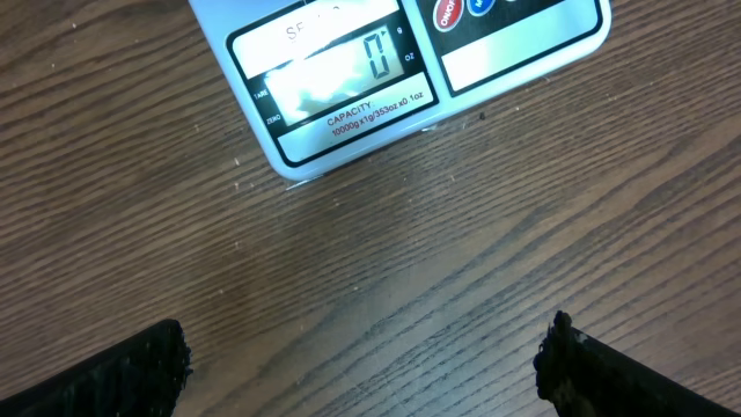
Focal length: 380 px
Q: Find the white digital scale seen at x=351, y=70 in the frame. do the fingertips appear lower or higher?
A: In the frame, the fingertips appear lower than the white digital scale seen at x=351, y=70.
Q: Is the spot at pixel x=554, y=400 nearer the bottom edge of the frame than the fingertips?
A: Yes.
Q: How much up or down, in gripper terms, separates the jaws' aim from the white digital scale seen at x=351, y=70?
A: 5.6 centimeters up in the tool frame.
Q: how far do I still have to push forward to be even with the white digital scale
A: Approximately 8.6 centimeters.
